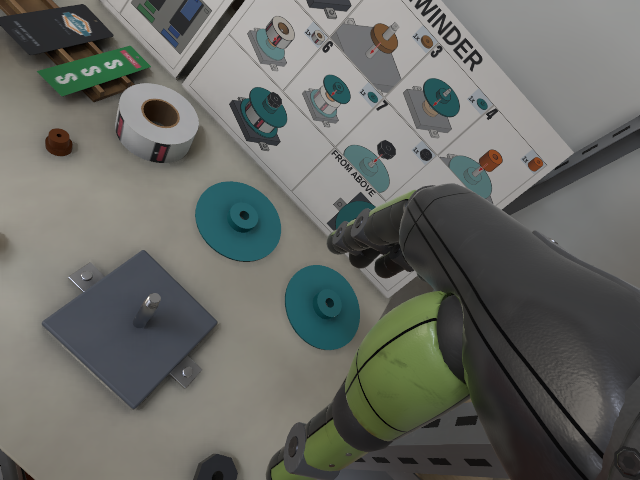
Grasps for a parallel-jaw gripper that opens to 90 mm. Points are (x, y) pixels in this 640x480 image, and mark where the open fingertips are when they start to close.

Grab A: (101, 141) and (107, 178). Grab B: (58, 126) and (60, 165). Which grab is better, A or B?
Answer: B

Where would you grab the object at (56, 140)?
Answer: [[32, 142], [85, 149]]

